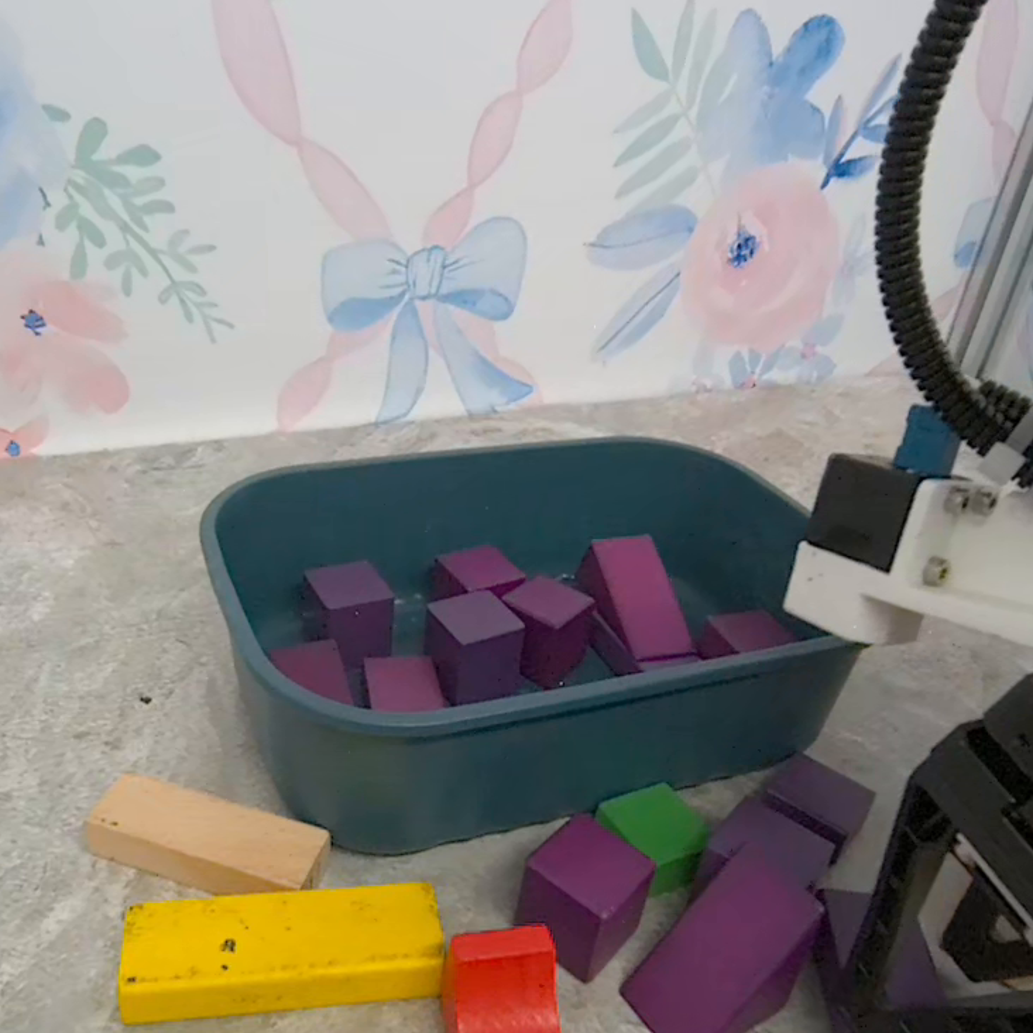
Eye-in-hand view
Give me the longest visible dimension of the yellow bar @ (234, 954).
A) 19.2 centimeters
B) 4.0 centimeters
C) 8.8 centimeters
C

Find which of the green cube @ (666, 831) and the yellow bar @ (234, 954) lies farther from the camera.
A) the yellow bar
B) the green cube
B

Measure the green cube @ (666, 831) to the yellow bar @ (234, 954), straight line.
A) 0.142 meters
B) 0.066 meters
A

